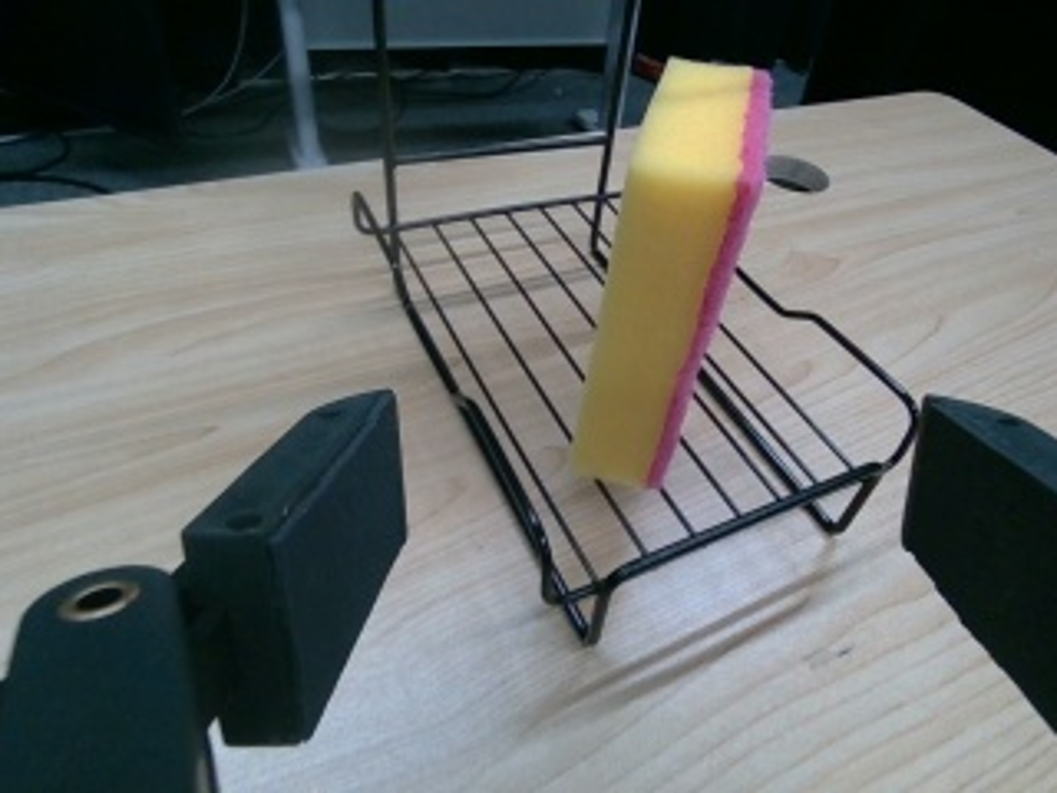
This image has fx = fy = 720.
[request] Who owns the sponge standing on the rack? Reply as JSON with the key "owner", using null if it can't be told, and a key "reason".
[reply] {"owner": null, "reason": "The photo does not show who owns the sponge."}
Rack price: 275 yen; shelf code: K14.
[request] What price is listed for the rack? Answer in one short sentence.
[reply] The rack is listed at 275 yen.
[request] How long is the upright sponge at (672, 262) at its longest point? Tell me briefly.
[reply] Somewhere around 4.9 inches.
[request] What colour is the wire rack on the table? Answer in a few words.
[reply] Black
[request] Does the upright sponge at (672, 262) have a width larger than 0.7 inches? Yes or no?
[reply] Yes.
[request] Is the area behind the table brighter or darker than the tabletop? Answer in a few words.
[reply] Darker than the tabletop
